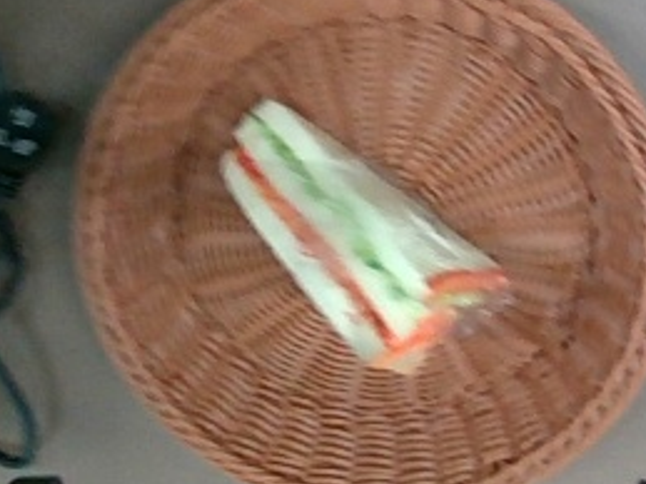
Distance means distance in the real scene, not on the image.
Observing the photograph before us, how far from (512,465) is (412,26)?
23.2 centimetres

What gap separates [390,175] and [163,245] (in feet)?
0.426

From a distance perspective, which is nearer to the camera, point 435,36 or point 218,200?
point 435,36

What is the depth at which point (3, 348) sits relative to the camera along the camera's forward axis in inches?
23.46

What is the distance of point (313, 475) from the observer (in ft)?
1.762

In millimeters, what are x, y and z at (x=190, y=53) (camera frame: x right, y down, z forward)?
(-63, -91, 472)

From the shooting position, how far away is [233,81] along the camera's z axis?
503 mm

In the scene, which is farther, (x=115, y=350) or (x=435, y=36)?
(x=115, y=350)

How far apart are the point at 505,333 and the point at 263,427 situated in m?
0.143

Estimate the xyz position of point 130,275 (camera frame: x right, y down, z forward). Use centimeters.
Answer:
(-9.9, 1.7, 52.3)

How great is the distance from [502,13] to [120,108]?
188 mm

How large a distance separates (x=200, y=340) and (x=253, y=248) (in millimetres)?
61

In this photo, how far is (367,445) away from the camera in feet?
1.788

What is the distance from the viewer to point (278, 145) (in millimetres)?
470

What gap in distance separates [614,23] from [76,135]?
11.60 inches

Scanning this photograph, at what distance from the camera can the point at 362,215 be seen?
1.410ft

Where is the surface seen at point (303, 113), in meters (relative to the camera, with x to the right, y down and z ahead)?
(-0.010, -0.067, 0.501)

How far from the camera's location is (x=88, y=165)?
491 mm

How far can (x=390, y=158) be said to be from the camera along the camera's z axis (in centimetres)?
49.9

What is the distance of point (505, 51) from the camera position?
468mm
